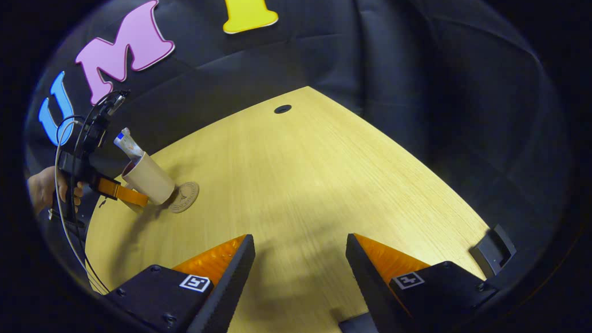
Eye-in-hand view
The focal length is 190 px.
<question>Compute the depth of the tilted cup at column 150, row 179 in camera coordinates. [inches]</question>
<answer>11</answer>
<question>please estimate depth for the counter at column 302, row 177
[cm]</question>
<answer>30</answer>
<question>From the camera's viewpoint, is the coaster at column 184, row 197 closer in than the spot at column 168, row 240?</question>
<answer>no</answer>
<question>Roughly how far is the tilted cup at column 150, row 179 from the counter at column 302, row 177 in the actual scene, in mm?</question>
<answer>291</answer>
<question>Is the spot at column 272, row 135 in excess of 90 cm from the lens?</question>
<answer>no</answer>
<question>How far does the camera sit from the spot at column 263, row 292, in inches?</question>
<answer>7</answer>
